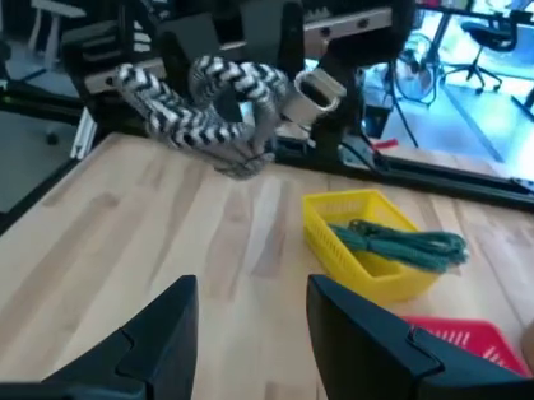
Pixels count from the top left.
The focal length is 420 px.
In the tool frame, where vertically is the red basket @ (472, 335) compared with the gripper's line of pointing? Give it in centimetres.
16.2cm down
how far forward must the claw go to be level with the yellow basket @ (381, 279)
Give it in centimetres.
26.3cm
how far ahead along the gripper direction is the red basket @ (472, 335)
Give it in centimetres.
21.1cm
Sideways move to line up with the red basket @ (472, 335), please. Give it in centimetres.
21.0cm to the right
